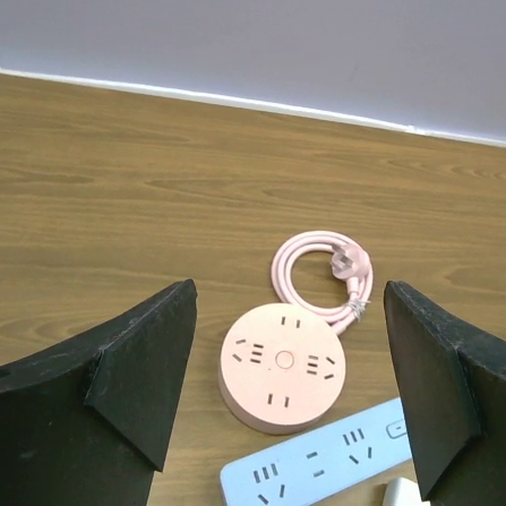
1. On screen, must the light blue power strip move down or up to reach the pink round socket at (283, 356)?
A) up B) down
A)
2. Would moving right or moving left take the gripper away from the light blue power strip?
A) right B) left
B)
3. The pink round socket left of the jaws?
A) No B) Yes
B)
